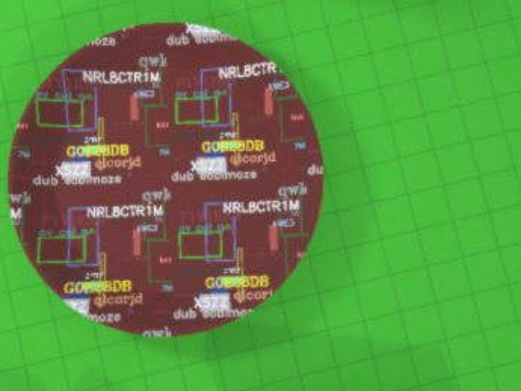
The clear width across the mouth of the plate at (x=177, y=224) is 0.209m.
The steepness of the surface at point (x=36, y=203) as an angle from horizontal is 34 deg.
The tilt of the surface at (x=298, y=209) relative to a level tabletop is 34 deg.
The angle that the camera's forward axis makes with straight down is 5 deg.
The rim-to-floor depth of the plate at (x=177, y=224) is 0.017m.
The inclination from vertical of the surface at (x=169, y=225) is 90 deg.
